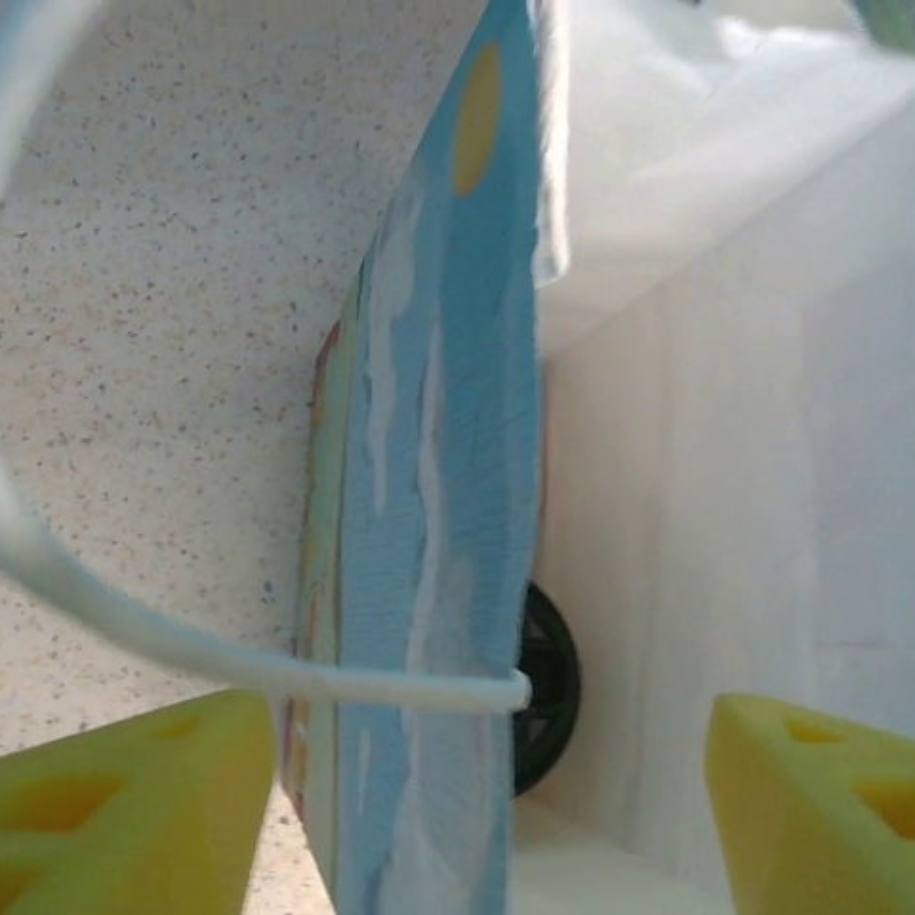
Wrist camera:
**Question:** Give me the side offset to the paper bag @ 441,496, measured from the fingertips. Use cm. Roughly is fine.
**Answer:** left 1

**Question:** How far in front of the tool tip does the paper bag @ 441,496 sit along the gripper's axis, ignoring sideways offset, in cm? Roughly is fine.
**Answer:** 7

